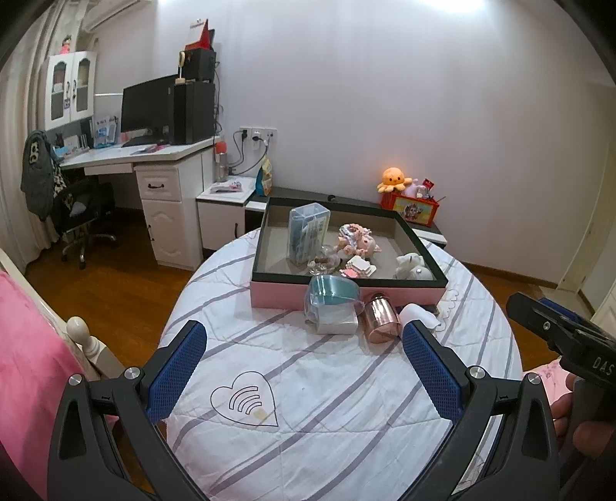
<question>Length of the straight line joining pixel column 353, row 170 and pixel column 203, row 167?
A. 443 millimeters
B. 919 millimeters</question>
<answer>B. 919 millimeters</answer>
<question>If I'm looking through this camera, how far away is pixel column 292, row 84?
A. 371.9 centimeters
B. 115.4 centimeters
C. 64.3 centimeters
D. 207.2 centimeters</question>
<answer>B. 115.4 centimeters</answer>
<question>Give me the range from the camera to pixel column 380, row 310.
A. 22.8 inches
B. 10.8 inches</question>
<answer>B. 10.8 inches</answer>
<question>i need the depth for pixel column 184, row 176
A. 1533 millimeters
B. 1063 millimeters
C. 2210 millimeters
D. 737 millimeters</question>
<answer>B. 1063 millimeters</answer>
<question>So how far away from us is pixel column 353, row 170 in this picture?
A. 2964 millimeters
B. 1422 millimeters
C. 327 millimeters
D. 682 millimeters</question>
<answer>B. 1422 millimeters</answer>
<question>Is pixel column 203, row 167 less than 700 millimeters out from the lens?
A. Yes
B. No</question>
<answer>B. No</answer>
